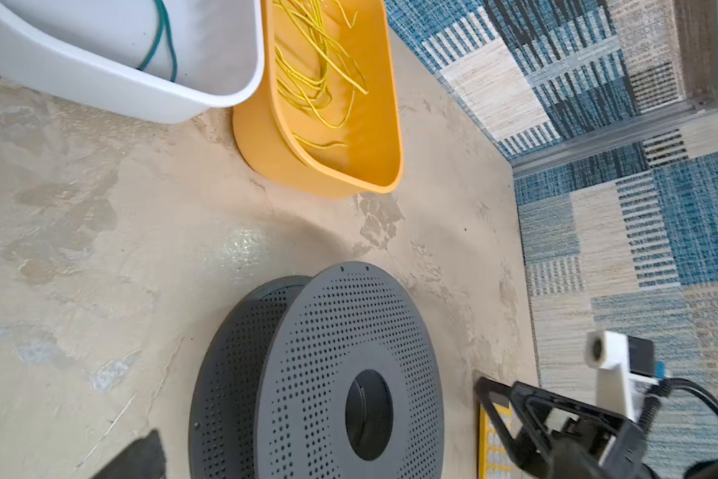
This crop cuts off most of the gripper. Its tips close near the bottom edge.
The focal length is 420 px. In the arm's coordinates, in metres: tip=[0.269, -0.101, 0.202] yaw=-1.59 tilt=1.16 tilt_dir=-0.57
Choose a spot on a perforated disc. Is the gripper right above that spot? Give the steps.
Perforated disc: pixel (220, 419)
Going straight down, the gripper lands at: (53, 452)
Offset right in the image ≈ 0.088 m
Offset up in the image ≈ 0.015 m
Image right, in the arm's axes = (cos(yaw), sin(yaw)) = (cos(-1.59), sin(-1.59)) = (-0.019, -1.000)
Image up, in the arm's axes = (-sin(yaw), cos(yaw)) = (1.000, -0.019)
Move = offset right × image right + offset up × image up = 0.088 × (-0.019, -1.000) + 0.015 × (1.000, -0.019) = (0.013, -0.088) m
Target = tip + move = (0.269, -0.101) + (0.013, -0.088) = (0.282, -0.189) m
Distance to move = √(0.013² + (-0.088)²) = 0.089 m
Lined up (within 0.02 m)? 0.089 ≥ 0.02, so no
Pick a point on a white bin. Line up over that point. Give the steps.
White bin: pixel (29, 35)
Going straight down, the gripper lands at: (53, 452)
Offset right in the image ≈ -0.071 m
Offset up in the image ≈ 0.149 m
Image right, in the arm's axes = (cos(yaw), sin(yaw)) = (cos(-1.59), sin(-1.59)) = (-0.019, -1.000)
Image up, in the arm's axes = (-sin(yaw), cos(yaw)) = (1.000, -0.019)
Move = offset right × image right + offset up × image up = -0.071 × (-0.019, -1.000) + 0.149 × (1.000, -0.019) = (0.150, 0.068) m
Target = tip + move = (0.269, -0.101) + (0.150, 0.068) = (0.419, -0.033) m
Distance to move = √(0.150² + 0.068²) = 0.165 m
Lined up before the move (within 0.02 m)? 0.165 ≥ 0.02, so no
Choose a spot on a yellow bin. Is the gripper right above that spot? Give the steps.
Yellow bin: pixel (364, 165)
Going straight down, the gripper lands at: (53, 452)
Offset right in the image ≈ 0.201 m
Offset up in the image ≈ 0.236 m
Image right, in the arm's axes = (cos(yaw), sin(yaw)) = (cos(-1.59), sin(-1.59)) = (-0.019, -1.000)
Image up, in the arm's axes = (-sin(yaw), cos(yaw)) = (1.000, -0.019)
Move = offset right × image right + offset up × image up = 0.201 × (-0.019, -1.000) + 0.236 × (1.000, -0.019) = (0.232, -0.205) m
Target = tip + move = (0.269, -0.101) + (0.232, -0.205) = (0.501, -0.306) m
Distance to move = √(0.232² + (-0.205)²) = 0.310 m
Lined up (within 0.02 m)? 0.310 ≥ 0.02, so no
